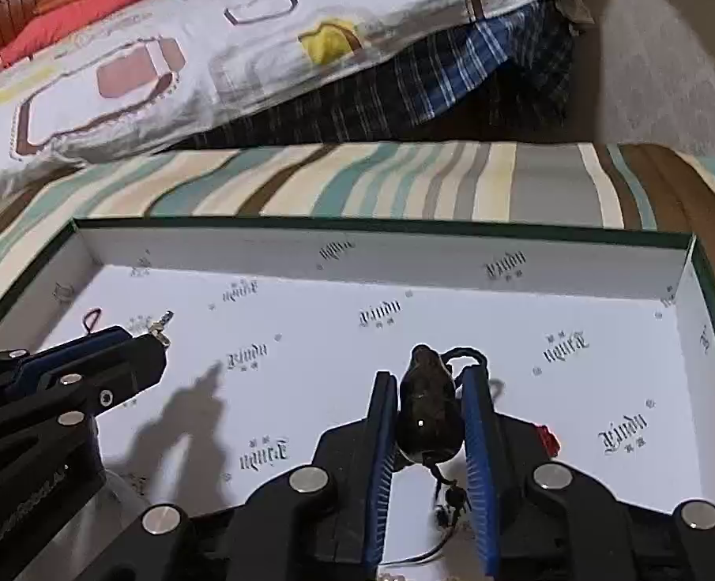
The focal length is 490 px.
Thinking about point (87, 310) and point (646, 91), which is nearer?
point (87, 310)

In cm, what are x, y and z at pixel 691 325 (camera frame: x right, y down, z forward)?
(12.4, 1.5, 15.0)

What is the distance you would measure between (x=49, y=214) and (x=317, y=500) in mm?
409

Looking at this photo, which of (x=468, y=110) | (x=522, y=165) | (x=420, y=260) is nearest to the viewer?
(x=420, y=260)

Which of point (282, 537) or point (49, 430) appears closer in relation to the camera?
point (282, 537)

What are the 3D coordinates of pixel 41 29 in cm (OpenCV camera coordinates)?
(-139.1, -105.3, 150.0)

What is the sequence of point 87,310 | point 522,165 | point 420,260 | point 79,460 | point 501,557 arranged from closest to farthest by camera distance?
point 501,557
point 79,460
point 420,260
point 87,310
point 522,165

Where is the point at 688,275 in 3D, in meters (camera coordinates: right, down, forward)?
(0.128, -0.005, 0.156)

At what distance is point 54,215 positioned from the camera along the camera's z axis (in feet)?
1.175

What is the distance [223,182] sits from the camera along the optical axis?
32.3 centimetres

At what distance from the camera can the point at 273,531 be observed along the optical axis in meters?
0.065

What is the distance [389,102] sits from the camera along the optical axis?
0.683 m

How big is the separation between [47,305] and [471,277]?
24.1cm

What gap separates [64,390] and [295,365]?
0.098m

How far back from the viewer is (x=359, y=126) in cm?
69.2

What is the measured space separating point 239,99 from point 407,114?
26.1 centimetres

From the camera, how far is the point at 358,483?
3.12 inches

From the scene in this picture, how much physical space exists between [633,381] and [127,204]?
343 millimetres

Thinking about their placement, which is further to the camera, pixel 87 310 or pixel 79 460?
pixel 87 310

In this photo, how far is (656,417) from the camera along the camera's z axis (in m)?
0.142

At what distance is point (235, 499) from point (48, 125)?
59.4 centimetres

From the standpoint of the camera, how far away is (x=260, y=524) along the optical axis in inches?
2.63

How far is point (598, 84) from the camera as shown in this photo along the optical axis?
0.763m
